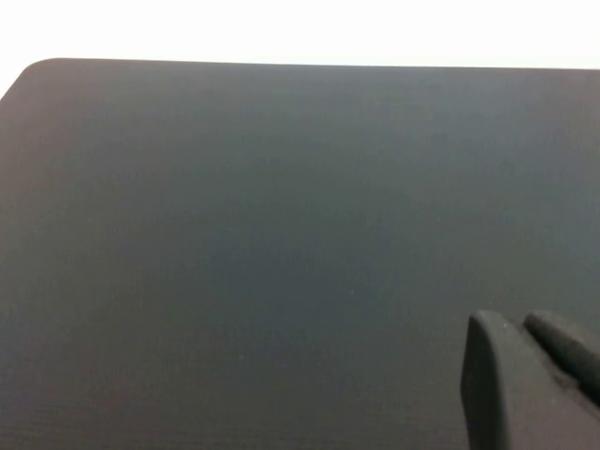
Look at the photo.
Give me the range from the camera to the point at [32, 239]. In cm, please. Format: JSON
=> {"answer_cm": 37.8}
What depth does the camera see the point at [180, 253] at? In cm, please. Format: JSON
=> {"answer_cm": 35.4}
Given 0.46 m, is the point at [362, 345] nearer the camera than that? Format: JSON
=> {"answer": true}
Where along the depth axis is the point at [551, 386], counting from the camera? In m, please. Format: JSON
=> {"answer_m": 0.087}
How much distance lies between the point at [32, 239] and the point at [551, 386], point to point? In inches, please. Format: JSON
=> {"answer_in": 14.3}
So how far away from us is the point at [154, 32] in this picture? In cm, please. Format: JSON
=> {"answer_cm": 58.8}
